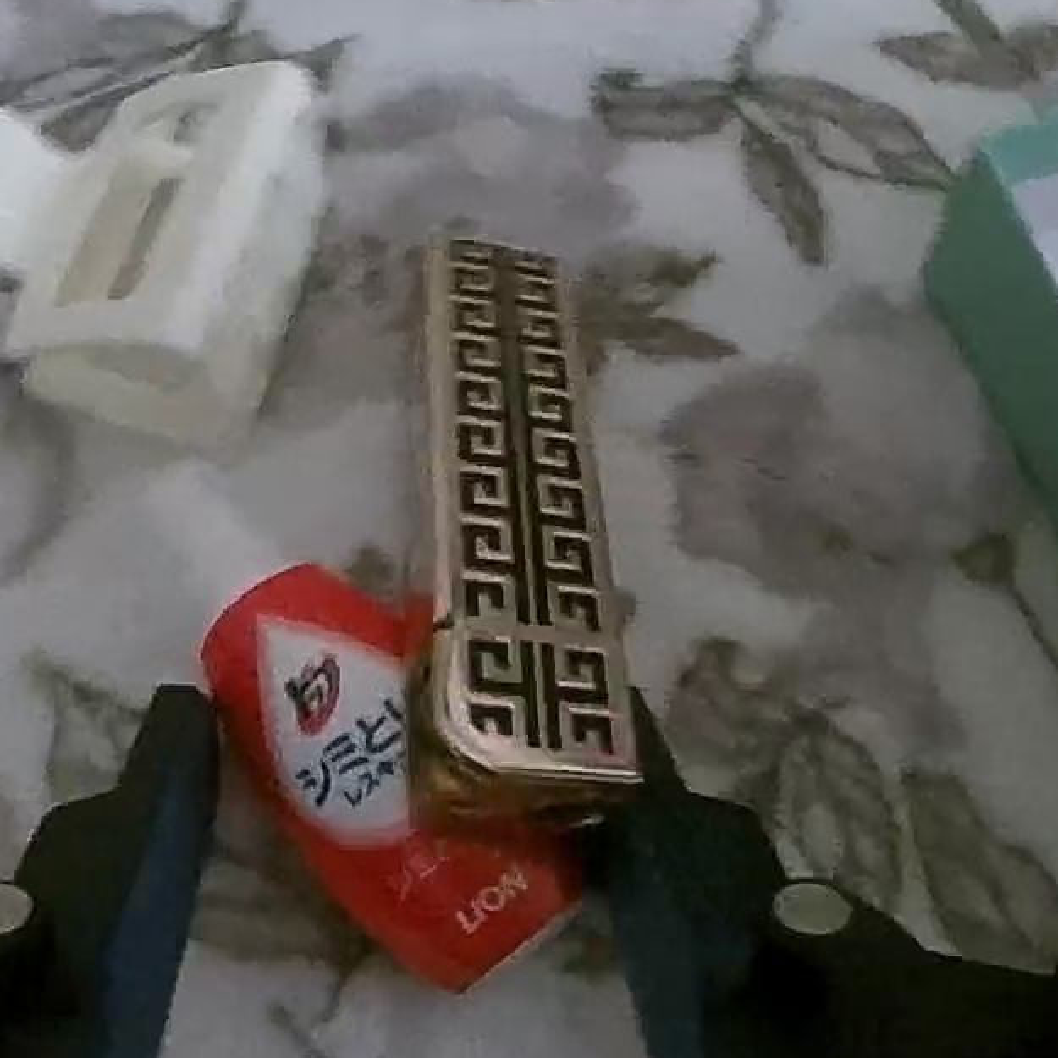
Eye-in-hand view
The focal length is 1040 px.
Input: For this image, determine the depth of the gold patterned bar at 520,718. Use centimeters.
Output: I'd estimate 9.9 cm.
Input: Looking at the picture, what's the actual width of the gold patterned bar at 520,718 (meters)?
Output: Close to 0.020 m.
